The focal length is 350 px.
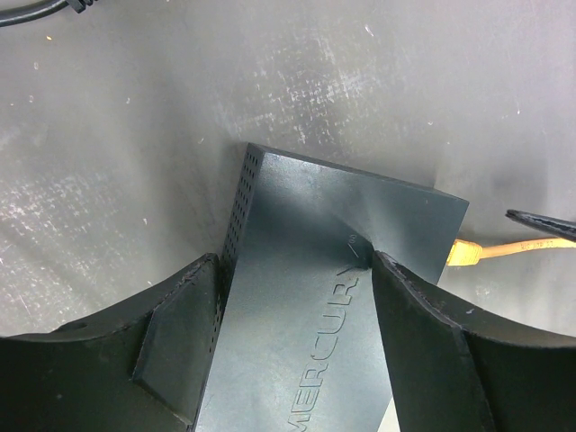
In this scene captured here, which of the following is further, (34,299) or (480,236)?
(480,236)

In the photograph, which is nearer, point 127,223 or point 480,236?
point 127,223

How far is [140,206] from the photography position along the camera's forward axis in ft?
0.452

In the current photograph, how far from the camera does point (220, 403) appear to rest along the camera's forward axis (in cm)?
15.1

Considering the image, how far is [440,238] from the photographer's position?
0.522ft

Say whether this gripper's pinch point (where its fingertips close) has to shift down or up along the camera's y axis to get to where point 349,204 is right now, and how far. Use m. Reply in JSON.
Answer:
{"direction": "up", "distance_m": 0.024}

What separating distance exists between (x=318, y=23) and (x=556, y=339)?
129 mm

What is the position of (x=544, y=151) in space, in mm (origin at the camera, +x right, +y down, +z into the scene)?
(144, -37, 198)

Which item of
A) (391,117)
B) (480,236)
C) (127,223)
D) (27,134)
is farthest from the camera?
(480,236)

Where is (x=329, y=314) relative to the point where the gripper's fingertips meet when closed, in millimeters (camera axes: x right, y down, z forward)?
(15, 24, 4)

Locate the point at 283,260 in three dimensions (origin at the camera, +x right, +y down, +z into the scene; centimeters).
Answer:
(-0.4, 1.7, 13.7)

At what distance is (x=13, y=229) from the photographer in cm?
12.6

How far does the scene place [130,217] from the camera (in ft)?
0.452

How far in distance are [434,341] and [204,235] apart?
0.332ft

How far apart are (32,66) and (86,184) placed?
0.134 feet

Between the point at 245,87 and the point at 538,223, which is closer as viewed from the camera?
the point at 245,87

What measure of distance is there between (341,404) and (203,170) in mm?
131

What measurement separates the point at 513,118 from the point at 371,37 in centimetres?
9.5

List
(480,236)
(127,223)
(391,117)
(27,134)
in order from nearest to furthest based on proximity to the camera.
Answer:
(27,134), (127,223), (391,117), (480,236)

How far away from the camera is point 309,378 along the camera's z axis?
0.162 metres

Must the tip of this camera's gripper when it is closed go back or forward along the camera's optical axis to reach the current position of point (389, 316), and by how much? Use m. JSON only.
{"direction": "back", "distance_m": 0.029}

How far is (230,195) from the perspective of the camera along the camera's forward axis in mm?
148

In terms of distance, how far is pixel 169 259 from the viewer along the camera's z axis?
149 millimetres

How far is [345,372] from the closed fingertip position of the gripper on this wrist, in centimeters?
6.3

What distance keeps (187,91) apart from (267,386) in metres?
0.128

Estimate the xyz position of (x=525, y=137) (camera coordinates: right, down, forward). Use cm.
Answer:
(12.7, -4.3, 19.0)

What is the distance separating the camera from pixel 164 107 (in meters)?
0.129
